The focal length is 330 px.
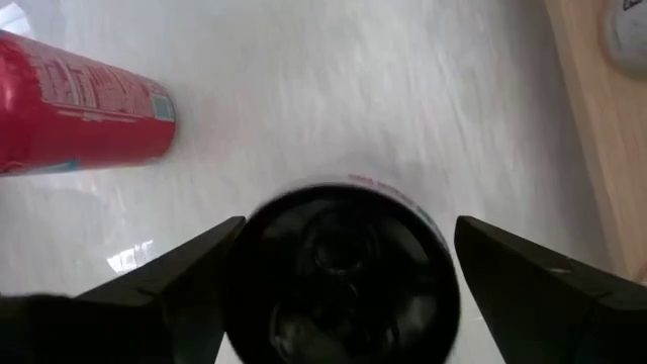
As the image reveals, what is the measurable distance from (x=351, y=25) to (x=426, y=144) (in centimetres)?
9.3

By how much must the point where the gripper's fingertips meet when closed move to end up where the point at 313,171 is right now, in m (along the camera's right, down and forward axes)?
(-0.017, -0.026, 0.120)

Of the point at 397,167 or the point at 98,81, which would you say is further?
the point at 397,167

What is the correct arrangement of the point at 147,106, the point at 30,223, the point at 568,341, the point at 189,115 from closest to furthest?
the point at 568,341 < the point at 147,106 < the point at 189,115 < the point at 30,223

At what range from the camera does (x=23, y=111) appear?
12.9 centimetres

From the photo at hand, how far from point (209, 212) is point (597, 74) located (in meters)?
0.245

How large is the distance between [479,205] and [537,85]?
0.084 metres

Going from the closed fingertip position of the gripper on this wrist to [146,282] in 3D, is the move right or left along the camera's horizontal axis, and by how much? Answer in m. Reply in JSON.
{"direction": "left", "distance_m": 0.045}

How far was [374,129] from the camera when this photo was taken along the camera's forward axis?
0.221 meters

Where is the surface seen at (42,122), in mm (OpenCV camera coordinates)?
(-118, -25, 137)

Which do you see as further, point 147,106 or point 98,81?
point 147,106

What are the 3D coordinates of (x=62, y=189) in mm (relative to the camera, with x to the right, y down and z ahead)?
(-206, 6, 257)

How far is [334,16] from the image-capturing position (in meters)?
0.219

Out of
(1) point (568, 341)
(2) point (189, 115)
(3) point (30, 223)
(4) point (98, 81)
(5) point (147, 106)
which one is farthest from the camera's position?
(3) point (30, 223)

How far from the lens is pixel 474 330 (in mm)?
223

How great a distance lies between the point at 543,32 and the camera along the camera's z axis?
0.663 ft

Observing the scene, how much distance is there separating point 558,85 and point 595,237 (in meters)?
0.100

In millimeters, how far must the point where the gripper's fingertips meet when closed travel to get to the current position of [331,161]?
122

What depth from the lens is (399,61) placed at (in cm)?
21.5

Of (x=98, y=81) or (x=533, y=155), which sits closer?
(x=98, y=81)

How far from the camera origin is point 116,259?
0.256 meters

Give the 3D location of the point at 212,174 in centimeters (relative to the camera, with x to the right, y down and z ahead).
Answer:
(-8.0, -0.6, 23.9)

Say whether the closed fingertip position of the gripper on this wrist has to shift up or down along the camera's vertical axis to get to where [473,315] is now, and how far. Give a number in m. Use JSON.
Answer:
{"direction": "down", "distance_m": 0.073}

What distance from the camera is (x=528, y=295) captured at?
0.250ft

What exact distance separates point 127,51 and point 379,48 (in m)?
0.183

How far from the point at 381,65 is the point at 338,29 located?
3.8 centimetres

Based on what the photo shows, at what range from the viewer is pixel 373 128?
22.1 cm
